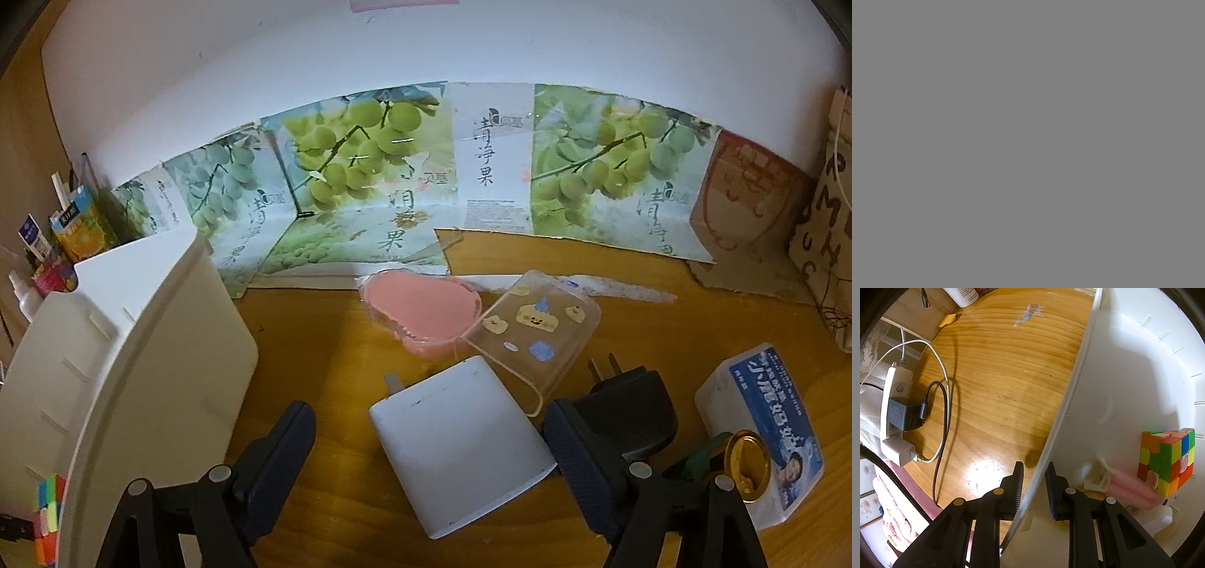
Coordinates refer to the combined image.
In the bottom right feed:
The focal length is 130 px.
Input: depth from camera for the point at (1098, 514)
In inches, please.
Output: 2.4 inches
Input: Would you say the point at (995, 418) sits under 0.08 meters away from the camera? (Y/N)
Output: N
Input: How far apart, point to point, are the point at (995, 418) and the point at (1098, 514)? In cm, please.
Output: 11.9 centimeters
